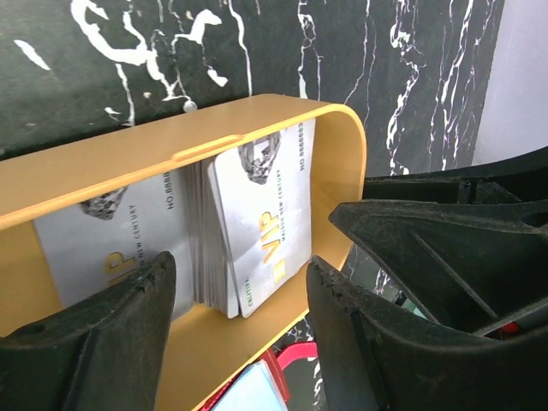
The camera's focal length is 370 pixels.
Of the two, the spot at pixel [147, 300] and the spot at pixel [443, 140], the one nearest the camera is the spot at pixel [147, 300].
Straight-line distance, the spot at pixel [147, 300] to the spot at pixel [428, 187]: 5.5 inches.
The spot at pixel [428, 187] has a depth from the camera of 7.2 inches.
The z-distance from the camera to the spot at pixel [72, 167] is 3.6 inches.
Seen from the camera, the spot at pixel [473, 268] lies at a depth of 6.3 inches.
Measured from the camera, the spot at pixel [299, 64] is 7.4 inches away.
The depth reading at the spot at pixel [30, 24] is 3.7 inches.
